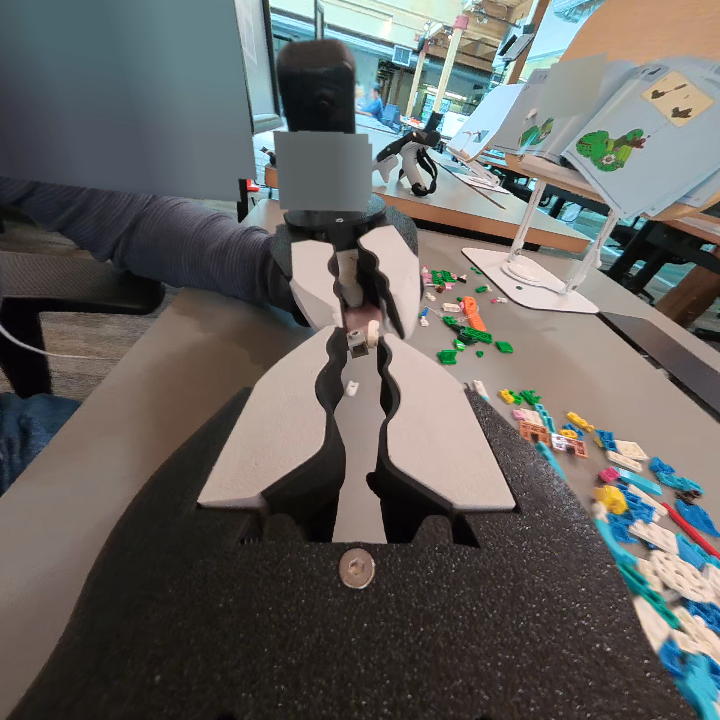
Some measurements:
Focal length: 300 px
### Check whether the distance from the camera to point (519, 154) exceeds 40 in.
No

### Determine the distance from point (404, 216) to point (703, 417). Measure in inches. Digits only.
15.5

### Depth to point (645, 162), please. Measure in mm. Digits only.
353

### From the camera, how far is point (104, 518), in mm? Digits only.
155

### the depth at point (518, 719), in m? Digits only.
0.036

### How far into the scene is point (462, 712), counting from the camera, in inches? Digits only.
1.4

